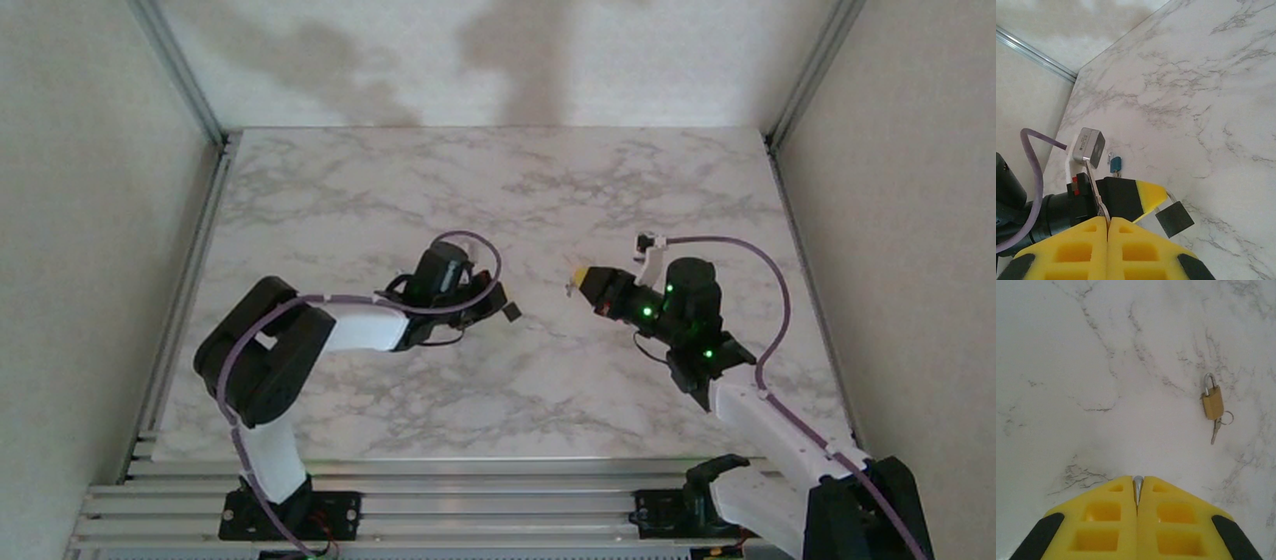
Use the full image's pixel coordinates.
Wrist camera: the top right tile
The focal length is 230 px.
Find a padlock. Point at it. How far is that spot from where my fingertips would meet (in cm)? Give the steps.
Where the fingertips would meet: at (1107, 230), depth ≈ 9.3 cm
Padlock: at (1174, 219), depth ≈ 24.5 cm
Forward = object depth - fingertip depth = 24.5 - 9.3 = 15.2 cm
Right of the fingertips ≈ 7.3 cm
Down from the fingertips ≈ 4.6 cm
Straight-line distance = sqrt(forward^2 + right^2 + down^2) = sqrt(15.2^2 + 7.3^2 + 4.6^2) = 17.5 cm
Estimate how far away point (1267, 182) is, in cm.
21.9
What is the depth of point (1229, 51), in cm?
31.9
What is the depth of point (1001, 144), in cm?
75.0
